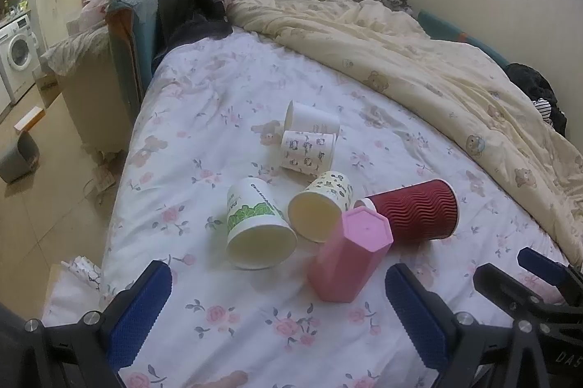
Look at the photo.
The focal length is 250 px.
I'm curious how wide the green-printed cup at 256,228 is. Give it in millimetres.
~58 millimetres.

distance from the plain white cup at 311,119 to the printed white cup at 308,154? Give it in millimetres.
~76 millimetres.

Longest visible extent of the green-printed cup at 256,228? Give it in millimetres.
~98 millimetres.

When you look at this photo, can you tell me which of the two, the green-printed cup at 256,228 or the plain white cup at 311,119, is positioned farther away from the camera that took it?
The plain white cup.

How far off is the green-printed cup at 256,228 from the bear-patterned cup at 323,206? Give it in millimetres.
~86 millimetres.

